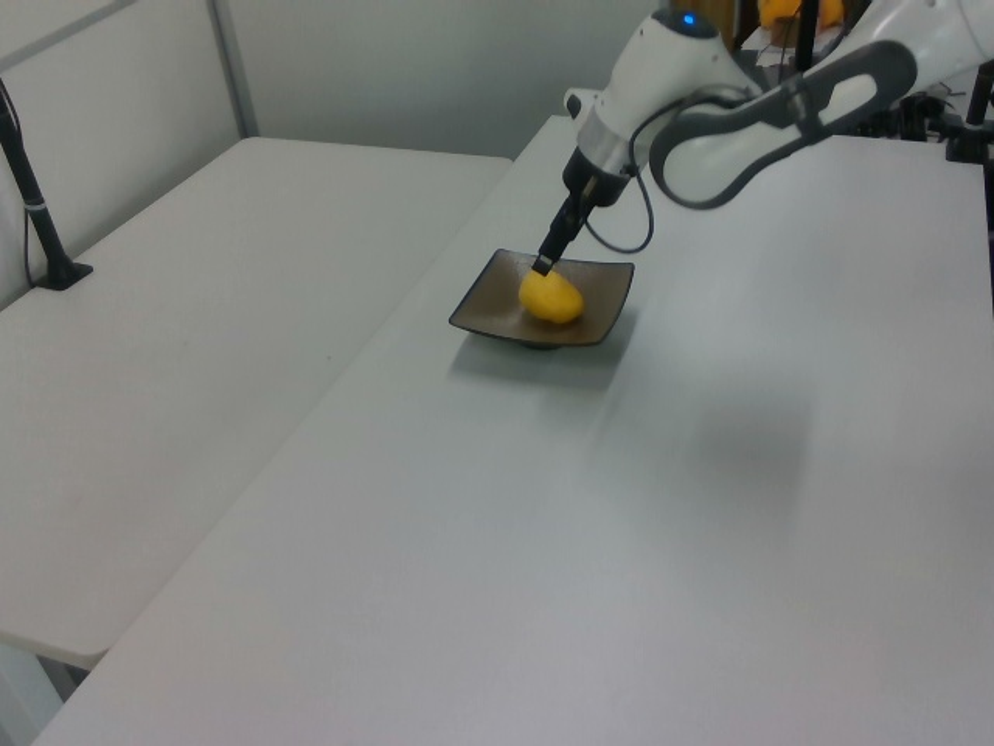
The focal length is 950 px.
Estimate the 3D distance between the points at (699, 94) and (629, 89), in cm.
7.3
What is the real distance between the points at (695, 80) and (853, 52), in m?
0.177
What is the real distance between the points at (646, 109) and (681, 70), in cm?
5.5
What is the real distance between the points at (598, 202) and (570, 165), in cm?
5.5
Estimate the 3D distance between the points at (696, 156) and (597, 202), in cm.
20.2
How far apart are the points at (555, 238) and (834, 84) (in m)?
0.366
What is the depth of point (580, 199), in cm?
111.6
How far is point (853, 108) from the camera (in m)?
0.874
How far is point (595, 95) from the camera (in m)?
1.103
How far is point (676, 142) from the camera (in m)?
0.938
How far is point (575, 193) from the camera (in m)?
1.114
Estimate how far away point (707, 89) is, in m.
0.994
